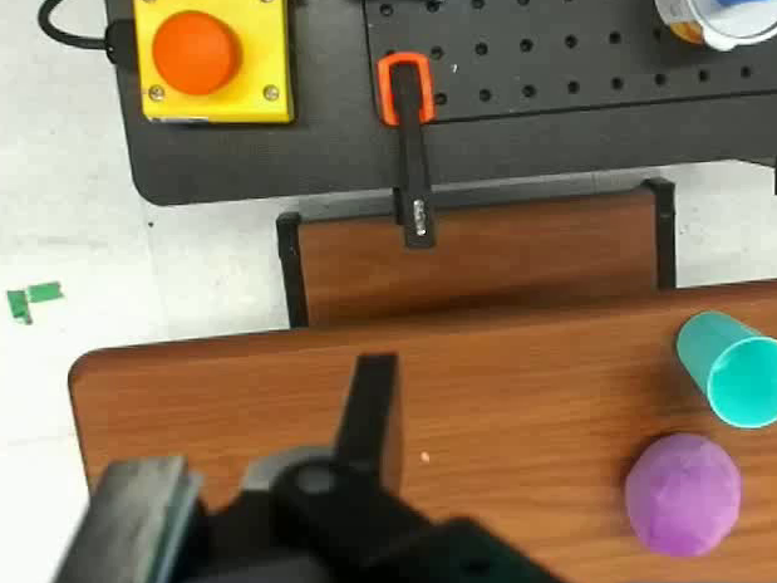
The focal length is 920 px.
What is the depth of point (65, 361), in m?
1.239
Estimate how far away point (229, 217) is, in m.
1.222
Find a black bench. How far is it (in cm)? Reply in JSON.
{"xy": [565, 148], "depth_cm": 54.9}
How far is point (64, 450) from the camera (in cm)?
126.6
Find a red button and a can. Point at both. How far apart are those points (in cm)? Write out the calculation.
Red button: at (214, 40), depth ≈ 42.5 cm
Can: at (734, 10), depth ≈ 46.9 cm
Offset across the image ≈ 25.3 cm
Depth offset = 46.9 - 42.5 = 4.4 cm
Straight-line distance = √(offset across the image² + depth offset²) = √(25.3² + 4.4²) = 25.7 cm
